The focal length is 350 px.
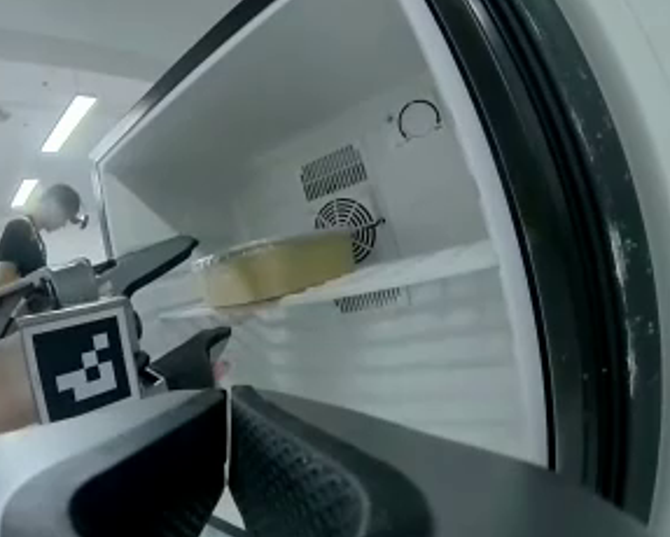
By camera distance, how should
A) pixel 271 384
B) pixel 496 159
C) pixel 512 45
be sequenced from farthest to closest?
1. pixel 271 384
2. pixel 496 159
3. pixel 512 45

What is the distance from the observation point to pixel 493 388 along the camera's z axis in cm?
37.4

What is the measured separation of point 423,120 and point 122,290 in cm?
32.7

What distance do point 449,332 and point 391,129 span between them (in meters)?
0.23

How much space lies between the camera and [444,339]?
39.4 cm

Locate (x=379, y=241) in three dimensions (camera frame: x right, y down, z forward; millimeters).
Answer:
(50, -29, 406)

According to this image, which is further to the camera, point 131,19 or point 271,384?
point 131,19

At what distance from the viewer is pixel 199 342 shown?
243 mm

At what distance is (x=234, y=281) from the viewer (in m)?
0.28

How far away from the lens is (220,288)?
0.29 m

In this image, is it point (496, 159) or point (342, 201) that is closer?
point (496, 159)

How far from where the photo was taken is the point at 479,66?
0.413 feet

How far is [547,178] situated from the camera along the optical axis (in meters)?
0.12

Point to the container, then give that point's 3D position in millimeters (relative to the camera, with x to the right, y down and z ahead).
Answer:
(288,272), at (-36, 3, 280)

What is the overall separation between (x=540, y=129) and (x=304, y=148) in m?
0.34

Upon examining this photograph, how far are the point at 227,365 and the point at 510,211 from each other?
39.8 cm

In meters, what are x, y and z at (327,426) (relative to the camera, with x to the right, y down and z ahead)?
(-0.001, 0.040, 0.090)

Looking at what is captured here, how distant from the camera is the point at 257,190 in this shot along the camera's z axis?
47.8 cm
